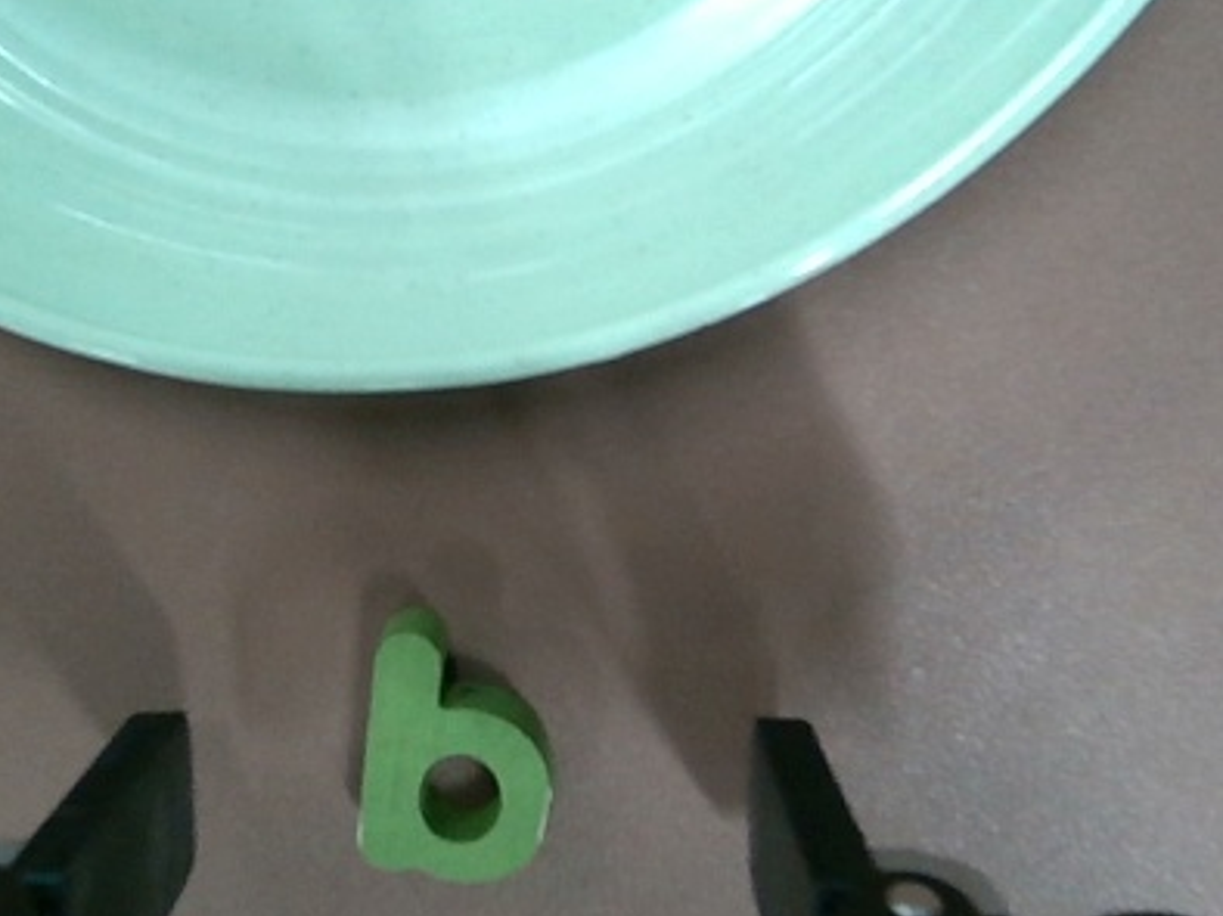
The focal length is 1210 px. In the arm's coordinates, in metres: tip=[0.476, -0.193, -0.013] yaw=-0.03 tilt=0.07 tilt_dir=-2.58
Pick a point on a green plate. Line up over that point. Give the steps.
Green plate: pixel (473, 212)
Spot straight below the gripper: (468, 806)
Error right in the picture ≈ 0.006 m
Error up in the picture ≈ 0.081 m
Picture right, in the arm's axes = (cos(yaw), sin(yaw)) = (cos(-0.03), sin(-0.03)) = (1.000, -0.030)
Picture up, in the arm's axes = (-sin(yaw), cos(yaw)) = (0.030, 1.000)
Move = error right × picture right + error up × picture up = 0.006 × (1.000, -0.030) + 0.081 × (0.030, 1.000) = (0.008, 0.081) m
New position = tip + move = (0.476, -0.193) + (0.008, 0.081) = (0.484, -0.112) m
Length of the move = √(0.008² + 0.081²) = 0.081 m
Lined up to begin with (within 0.02 m)? 0.081 ≥ 0.02, so no
